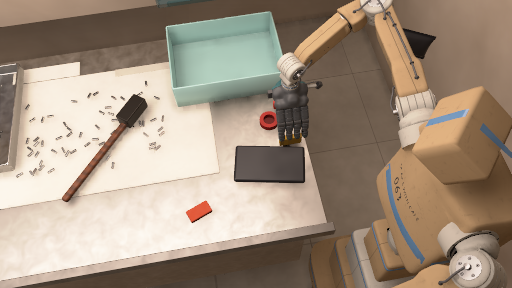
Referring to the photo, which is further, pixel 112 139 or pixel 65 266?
pixel 112 139

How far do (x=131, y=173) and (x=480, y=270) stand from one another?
1282mm

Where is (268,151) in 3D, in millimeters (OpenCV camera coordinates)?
(50, 30, 1823)

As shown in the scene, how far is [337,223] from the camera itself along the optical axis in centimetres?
257.7

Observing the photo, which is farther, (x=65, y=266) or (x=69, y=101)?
(x=69, y=101)

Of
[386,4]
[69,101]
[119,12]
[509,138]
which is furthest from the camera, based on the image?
[119,12]

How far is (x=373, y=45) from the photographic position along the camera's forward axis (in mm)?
3179

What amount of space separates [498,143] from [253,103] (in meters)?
1.134

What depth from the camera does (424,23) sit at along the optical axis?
2.385m

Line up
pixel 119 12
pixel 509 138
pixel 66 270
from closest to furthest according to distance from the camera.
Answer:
pixel 66 270
pixel 509 138
pixel 119 12

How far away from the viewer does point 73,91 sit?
79.19 inches

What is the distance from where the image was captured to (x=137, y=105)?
1885mm

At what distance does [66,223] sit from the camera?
171.6cm

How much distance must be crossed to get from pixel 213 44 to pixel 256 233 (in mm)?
934

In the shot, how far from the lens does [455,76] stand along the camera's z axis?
7.101 feet

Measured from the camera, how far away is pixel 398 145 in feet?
9.235

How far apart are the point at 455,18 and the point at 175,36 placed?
1.285 metres

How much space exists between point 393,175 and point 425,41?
23.54 inches

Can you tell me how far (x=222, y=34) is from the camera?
6.956ft

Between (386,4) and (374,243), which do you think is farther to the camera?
(374,243)

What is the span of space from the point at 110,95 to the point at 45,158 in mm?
378

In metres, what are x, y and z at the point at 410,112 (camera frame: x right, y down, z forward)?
(0.429, -0.087, 1.261)

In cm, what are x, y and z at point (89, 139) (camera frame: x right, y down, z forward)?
(-69.2, -1.9, 188.8)
